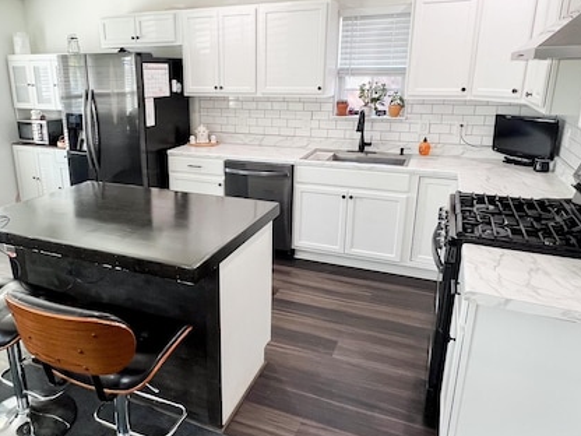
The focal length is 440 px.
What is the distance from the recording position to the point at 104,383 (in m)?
1.49

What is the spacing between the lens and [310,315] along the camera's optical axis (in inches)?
125

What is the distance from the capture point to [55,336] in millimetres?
1349

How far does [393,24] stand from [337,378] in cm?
291

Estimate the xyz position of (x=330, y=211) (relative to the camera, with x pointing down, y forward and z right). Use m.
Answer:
(-0.06, 3.76, 0.31)

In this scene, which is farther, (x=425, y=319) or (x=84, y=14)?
(x=84, y=14)

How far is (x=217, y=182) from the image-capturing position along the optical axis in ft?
13.1

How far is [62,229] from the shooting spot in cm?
183

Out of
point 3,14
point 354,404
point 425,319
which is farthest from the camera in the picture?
point 3,14

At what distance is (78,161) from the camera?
4.45 meters

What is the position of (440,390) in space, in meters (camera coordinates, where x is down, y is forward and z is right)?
(0.80, 2.21, 0.68)

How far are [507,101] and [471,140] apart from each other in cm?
63

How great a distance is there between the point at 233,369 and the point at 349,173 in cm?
197

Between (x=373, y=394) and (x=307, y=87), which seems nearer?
(x=373, y=394)

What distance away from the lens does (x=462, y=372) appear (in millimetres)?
1764

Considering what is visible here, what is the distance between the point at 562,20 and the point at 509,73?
806mm

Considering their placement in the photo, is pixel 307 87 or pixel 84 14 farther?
pixel 84 14

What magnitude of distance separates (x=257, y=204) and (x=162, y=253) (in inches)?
30.1

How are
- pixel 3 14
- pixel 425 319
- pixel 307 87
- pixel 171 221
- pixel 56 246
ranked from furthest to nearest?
pixel 3 14
pixel 307 87
pixel 425 319
pixel 171 221
pixel 56 246

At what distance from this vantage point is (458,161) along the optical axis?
3.77 m

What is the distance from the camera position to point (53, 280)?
226 centimetres

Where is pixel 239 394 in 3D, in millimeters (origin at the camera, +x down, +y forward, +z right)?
(904, 2286, -273)

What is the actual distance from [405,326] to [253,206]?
4.85ft
